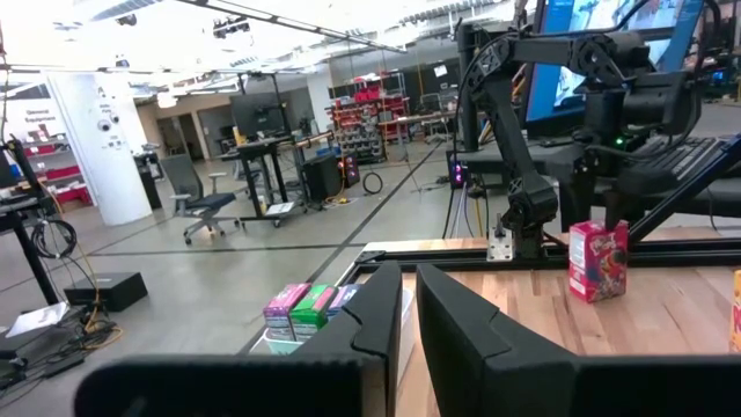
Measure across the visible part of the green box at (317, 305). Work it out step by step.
Real span ≈ 7.7 cm
Edge pixels: (294, 332), (334, 287)
Span in pixels = √((334 − 294)² + (332 − 287)²) = 60 px
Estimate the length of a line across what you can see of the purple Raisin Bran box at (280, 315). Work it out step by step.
Real span ≈ 7.5 cm
Edge pixels: (274, 339), (290, 284)
Span in pixels = √((290 − 274)² + (339 − 284)²) = 57 px
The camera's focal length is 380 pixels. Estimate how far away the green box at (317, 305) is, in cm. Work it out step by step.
Depth = focal length × real span ÷ span in pixels = 380 × 7.7 ÷ 60 = 48.8 cm
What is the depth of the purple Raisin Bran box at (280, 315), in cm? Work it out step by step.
Depth = focal length × real span ÷ span in pixels = 380 × 7.5 ÷ 57 = 50.0 cm
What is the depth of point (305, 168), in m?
3.573
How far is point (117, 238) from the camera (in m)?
4.077
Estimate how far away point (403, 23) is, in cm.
480.0
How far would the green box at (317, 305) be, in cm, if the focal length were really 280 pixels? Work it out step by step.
Depth = focal length × real span ÷ span in pixels = 280 × 7.7 ÷ 60 = 35.9 cm
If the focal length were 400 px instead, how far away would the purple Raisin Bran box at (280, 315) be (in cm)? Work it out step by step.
Depth = focal length × real span ÷ span in pixels = 400 × 7.5 ÷ 57 = 52.6 cm
